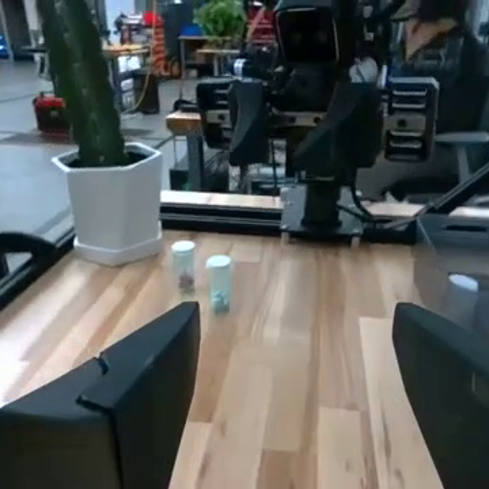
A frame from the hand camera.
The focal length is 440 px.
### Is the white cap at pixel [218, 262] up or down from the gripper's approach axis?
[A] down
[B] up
A

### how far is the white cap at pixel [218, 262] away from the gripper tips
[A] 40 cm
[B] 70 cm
A

